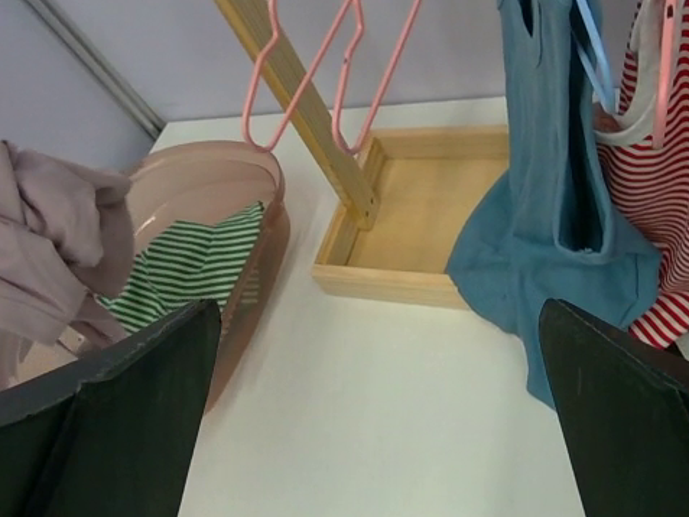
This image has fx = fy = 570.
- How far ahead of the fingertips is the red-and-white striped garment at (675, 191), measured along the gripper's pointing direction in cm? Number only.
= 18.2
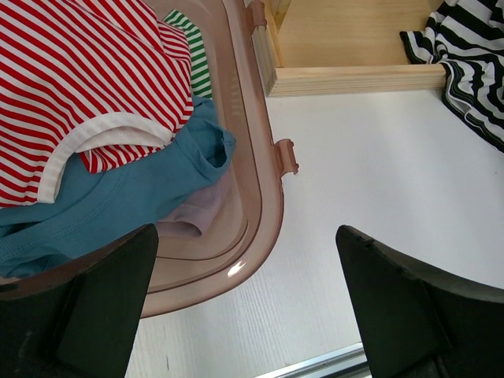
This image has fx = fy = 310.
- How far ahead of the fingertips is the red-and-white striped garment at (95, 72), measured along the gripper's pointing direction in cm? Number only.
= 15.2
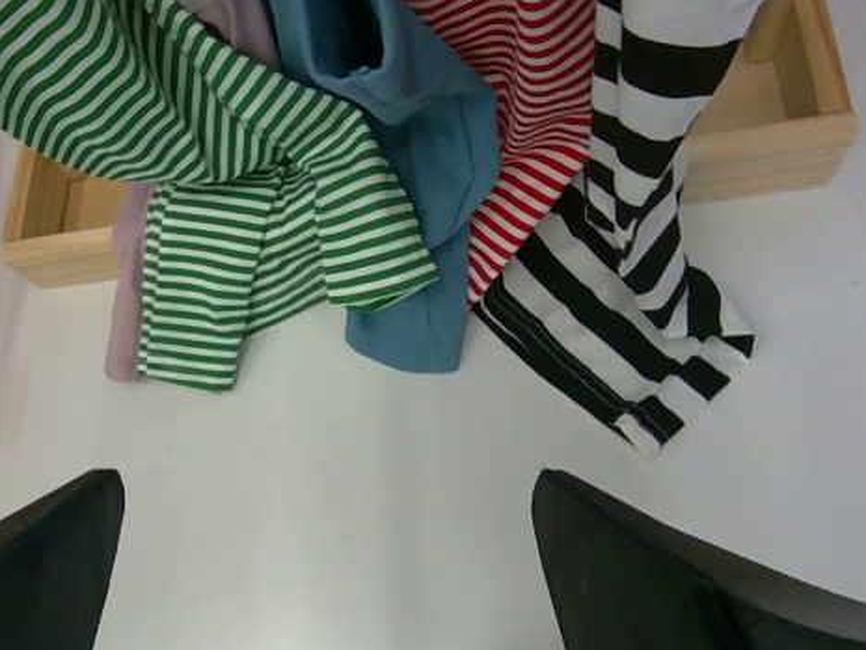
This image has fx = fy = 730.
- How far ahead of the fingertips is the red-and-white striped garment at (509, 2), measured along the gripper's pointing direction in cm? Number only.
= 25.4
